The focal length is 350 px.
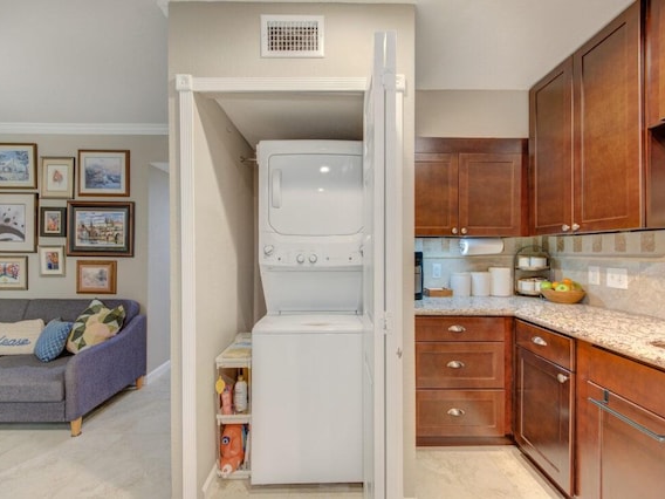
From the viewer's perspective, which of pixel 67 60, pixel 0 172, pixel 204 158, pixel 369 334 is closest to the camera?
pixel 369 334

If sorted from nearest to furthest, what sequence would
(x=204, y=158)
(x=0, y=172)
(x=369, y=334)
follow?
(x=369, y=334) < (x=204, y=158) < (x=0, y=172)

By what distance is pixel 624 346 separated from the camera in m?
1.36

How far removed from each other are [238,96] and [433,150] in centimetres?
145

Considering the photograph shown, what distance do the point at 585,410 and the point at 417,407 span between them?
0.91 metres

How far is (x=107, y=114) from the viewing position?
118 inches

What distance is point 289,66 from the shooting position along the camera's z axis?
1.63 metres

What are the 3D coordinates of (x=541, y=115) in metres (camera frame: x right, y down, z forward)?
(1.37, -0.88, 2.32)

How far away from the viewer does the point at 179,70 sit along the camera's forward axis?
1612mm

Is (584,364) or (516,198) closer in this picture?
(584,364)

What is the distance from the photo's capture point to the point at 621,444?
1379 mm

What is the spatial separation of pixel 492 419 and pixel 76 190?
3.92 metres

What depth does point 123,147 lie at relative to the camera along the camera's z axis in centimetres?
329

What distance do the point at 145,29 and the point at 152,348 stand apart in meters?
2.84

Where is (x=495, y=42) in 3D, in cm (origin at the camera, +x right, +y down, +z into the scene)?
(90, -114, 194)

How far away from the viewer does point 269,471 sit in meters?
1.82

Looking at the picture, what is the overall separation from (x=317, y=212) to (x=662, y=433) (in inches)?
66.3

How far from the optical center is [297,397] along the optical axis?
181 cm

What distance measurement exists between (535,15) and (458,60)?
17.9 inches

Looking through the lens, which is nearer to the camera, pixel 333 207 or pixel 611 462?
pixel 611 462

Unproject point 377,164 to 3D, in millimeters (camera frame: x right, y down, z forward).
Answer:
(152, -287, 1191)

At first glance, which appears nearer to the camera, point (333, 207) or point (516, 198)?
point (333, 207)

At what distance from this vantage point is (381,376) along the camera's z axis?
1218 millimetres
